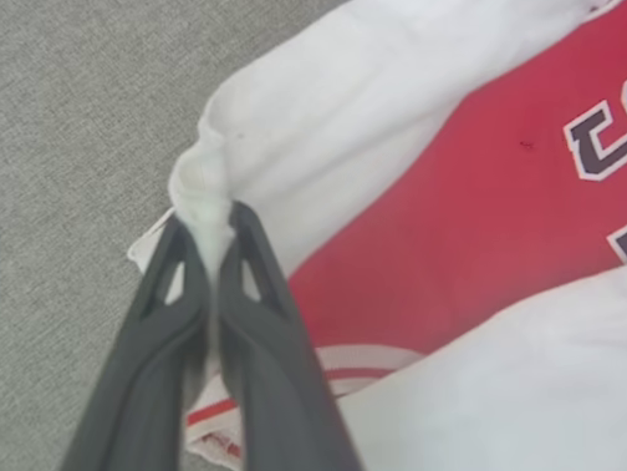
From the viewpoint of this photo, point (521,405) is 0.203 m away.
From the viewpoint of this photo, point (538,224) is 0.221 m away.
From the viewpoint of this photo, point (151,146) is 0.228 m away.
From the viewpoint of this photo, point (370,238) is 0.217 m away.
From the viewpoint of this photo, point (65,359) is 0.212 m away.
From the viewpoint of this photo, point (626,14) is 0.232 m away.
